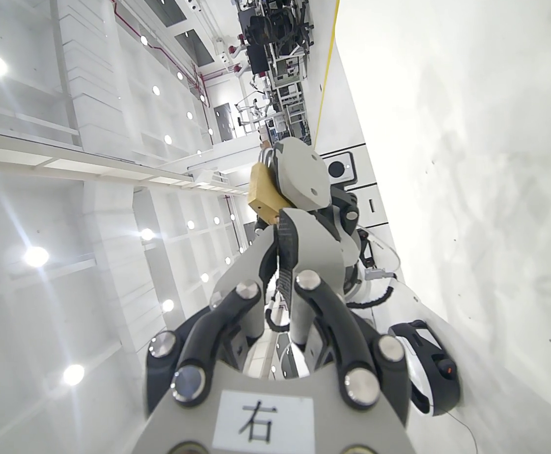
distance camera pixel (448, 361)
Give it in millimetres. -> Close to 1542 millimetres.
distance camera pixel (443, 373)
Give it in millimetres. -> Close to 1506 millimetres.
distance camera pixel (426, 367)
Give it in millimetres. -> Close to 1544 millimetres.
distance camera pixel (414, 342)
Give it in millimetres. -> Close to 1678 millimetres.
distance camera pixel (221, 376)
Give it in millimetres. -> Close to 71 millimetres.
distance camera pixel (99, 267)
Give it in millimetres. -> Close to 3533 millimetres.
